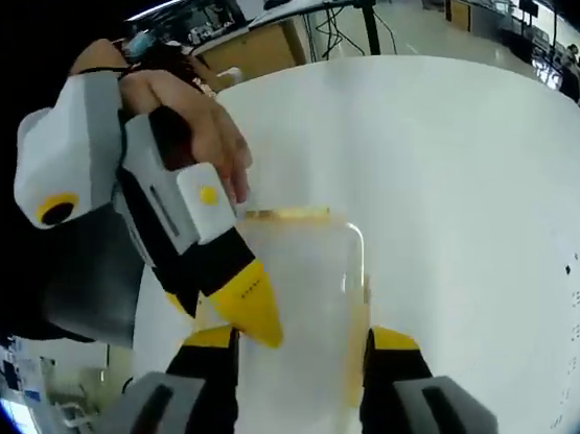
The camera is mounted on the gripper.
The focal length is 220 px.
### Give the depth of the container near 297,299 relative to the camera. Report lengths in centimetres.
~19.5 cm

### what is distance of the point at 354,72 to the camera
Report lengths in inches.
~14.1 in

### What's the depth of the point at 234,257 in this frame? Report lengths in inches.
~3.9 in

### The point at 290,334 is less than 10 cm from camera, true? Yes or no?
no

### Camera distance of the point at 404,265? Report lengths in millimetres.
~178 mm

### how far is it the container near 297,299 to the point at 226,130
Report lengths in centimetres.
~15.6 cm

